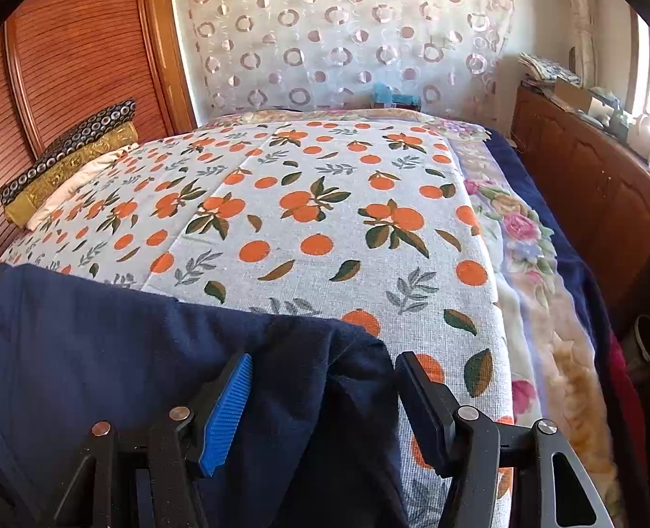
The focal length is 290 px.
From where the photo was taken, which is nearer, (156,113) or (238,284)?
(238,284)

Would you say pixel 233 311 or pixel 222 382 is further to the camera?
pixel 233 311

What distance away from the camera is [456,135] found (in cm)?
104.6

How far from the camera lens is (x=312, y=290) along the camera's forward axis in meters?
0.146

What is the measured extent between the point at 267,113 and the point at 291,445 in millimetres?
1510

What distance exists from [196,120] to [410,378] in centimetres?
257.4

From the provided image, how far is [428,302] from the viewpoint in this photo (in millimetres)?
135

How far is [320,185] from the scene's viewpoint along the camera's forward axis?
0.724 ft

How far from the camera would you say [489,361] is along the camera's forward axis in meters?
0.107

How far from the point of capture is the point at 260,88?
71.43 inches

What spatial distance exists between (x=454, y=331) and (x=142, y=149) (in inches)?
19.54

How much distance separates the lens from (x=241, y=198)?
21.6 centimetres

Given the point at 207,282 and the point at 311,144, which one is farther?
the point at 311,144

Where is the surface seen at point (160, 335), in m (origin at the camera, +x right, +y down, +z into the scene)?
(-0.073, 0.031, 0.112)

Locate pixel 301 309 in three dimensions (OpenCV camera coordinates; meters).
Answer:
(-0.011, 0.022, 0.138)

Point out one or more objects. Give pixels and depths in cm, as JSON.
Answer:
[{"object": "bed", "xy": [325, 228], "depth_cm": 18.0}]

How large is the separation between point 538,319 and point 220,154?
56.0cm

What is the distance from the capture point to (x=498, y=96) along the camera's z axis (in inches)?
57.51
